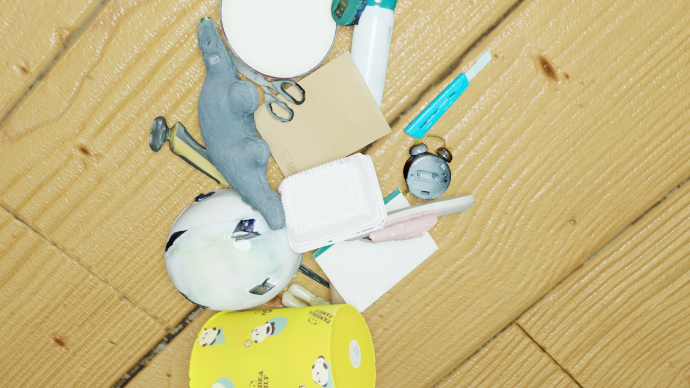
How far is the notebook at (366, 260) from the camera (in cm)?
93.4
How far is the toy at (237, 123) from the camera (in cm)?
81.8
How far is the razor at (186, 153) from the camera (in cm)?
86.7
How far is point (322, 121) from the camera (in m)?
0.834
